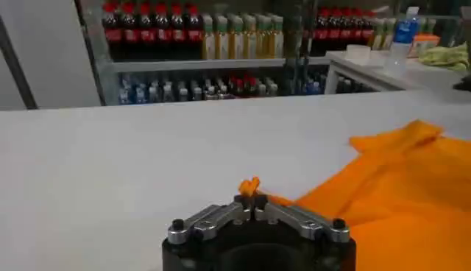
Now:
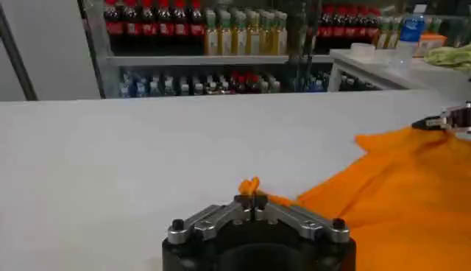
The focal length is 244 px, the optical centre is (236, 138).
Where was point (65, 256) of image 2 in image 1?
[72, 260]
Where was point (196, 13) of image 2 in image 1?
[193, 19]
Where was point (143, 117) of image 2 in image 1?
[143, 123]
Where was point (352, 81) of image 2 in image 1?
[349, 82]
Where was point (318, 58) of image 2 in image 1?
[314, 60]
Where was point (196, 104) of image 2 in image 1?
[194, 110]
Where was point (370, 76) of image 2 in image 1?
[366, 78]
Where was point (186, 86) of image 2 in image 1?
[185, 90]
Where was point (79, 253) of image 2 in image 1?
[85, 257]
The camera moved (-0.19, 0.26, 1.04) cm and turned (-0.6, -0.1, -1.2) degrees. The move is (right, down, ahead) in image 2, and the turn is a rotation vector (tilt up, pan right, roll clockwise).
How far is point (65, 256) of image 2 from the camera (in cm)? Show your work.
Match in image 1: (72, 260)
Lens distortion: small
Without the rotation = (72, 260) rotated by (0.6, 0.1, 1.2) degrees = (71, 253)
Shift in x = 71 − 65 = 6 px, too small to triangulate
Depth by eye ≈ 20.9 cm
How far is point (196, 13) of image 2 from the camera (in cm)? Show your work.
Match in image 1: (193, 19)
Lens distortion: small
Without the rotation = (193, 19) rotated by (0.6, 0.1, 1.2) degrees = (196, 15)
Shift in y = 15 − 13 = 2 px, too small to triangulate
Depth by eye ≈ 111.8 cm
